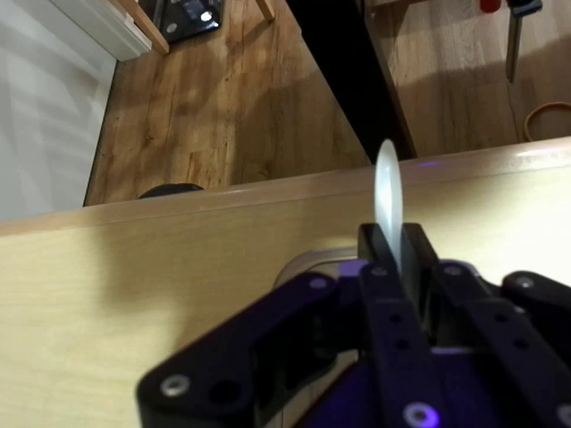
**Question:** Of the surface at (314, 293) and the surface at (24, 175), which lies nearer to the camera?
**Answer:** the surface at (314, 293)

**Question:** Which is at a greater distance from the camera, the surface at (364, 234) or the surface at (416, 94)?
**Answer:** the surface at (416, 94)

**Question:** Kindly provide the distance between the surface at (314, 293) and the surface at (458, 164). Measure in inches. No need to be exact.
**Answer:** 8 inches

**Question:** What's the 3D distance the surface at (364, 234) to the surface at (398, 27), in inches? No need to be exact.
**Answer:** 52 inches

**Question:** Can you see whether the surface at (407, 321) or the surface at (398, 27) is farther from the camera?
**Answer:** the surface at (398, 27)

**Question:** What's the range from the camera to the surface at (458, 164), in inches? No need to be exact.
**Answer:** 11 inches

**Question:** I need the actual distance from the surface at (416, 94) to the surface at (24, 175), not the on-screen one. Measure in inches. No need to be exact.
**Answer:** 45 inches

